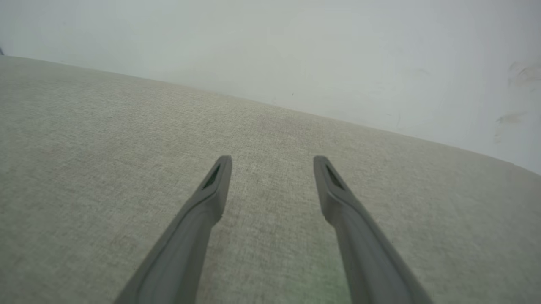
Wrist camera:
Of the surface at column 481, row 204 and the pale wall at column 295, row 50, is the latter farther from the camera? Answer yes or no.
Yes

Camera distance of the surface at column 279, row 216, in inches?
The depth is 4.8 in.

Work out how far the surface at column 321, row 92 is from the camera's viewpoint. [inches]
Somewhere near 17.7 in.

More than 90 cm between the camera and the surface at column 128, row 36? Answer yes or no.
No

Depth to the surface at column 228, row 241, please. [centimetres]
Looks like 10.5 cm.

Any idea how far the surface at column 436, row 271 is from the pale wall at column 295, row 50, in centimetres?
Somewhere around 41.5 cm.

